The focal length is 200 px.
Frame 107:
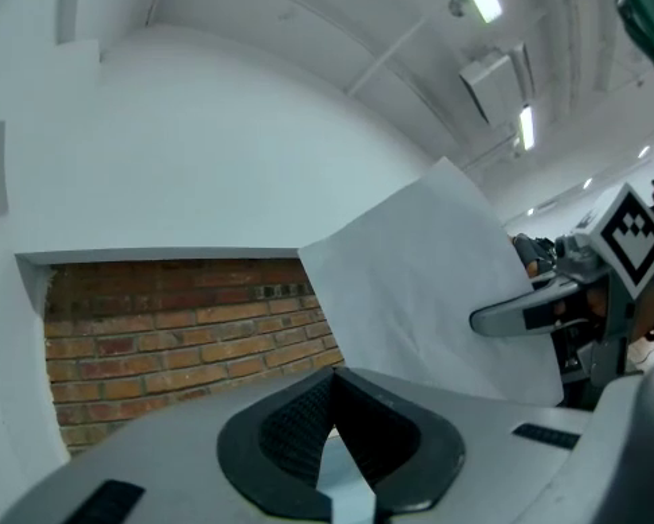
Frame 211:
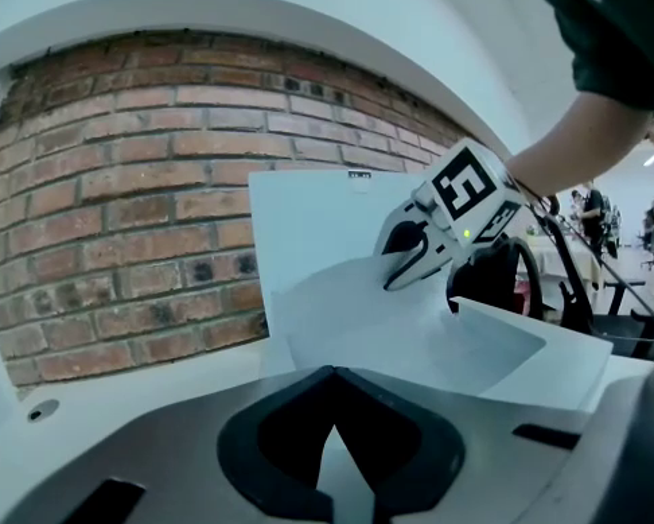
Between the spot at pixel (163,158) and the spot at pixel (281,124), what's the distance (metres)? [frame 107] 0.589
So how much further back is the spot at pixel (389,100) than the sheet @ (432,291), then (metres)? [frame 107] 1.573
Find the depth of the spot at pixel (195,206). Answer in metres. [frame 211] 0.315
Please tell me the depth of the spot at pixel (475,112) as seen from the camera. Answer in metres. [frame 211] 0.639
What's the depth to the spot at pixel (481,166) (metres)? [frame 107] 2.781
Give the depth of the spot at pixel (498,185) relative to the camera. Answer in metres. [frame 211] 0.129
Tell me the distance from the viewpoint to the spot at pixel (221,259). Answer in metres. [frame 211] 0.340
